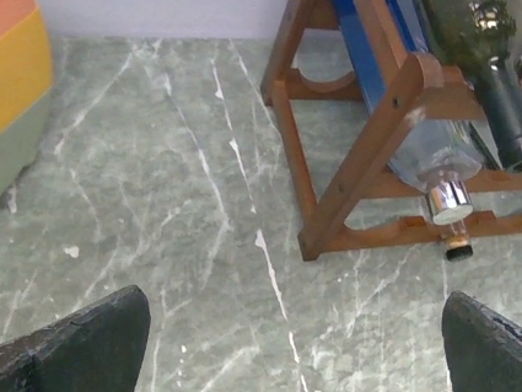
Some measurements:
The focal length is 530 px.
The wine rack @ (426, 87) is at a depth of 13.2 inches.
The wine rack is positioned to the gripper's right.
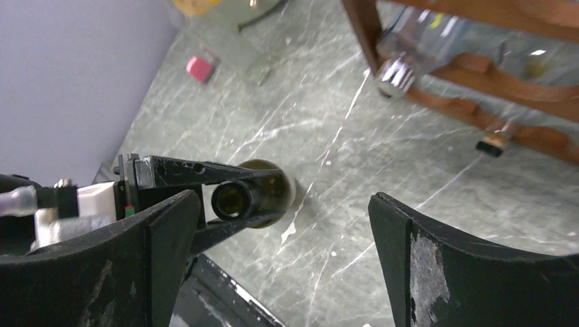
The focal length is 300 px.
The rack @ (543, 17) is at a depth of 7.1 inches.
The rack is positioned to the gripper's right.
